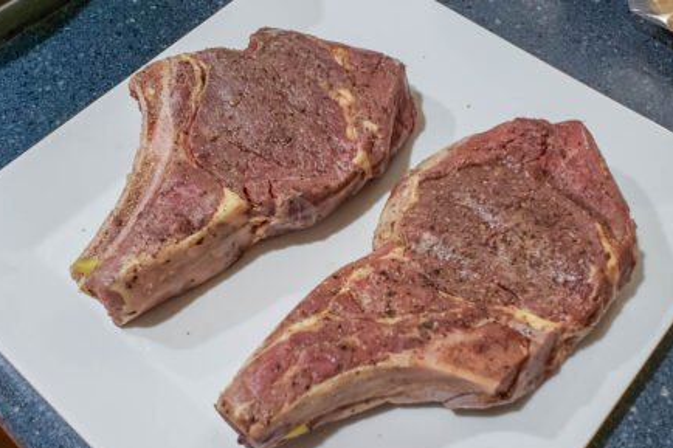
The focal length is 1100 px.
Where along the depth axis is the cooked steak seen at (452, 287), counting from the camera?
[A] 20.8 inches [B] 34.4 inches
=> A
How much further away from here is point (76, 41) than point (331, 349)?
[A] 6.8 inches [B] 11.1 inches
=> A
Are the camera and point (389, 425) separated by more than 10 inches?
[A] Yes [B] No
=> A
Depth of point (549, 310) from the viewer?
[A] 20.4 inches [B] 12.7 inches [C] 32.9 inches [D] 52.8 inches
=> A
Estimate, in the real 3D scene, the distance from point (331, 349) to the cooked steak seen at (452, 287).
[A] 1.4 inches [B] 0.8 inches [C] 2.6 inches [D] 4.9 inches
=> C
Any idea how far point (389, 425) is from point (549, 310)?
[A] 6.6 inches [B] 11.9 inches [C] 3.7 inches [D] 21.1 inches
=> C
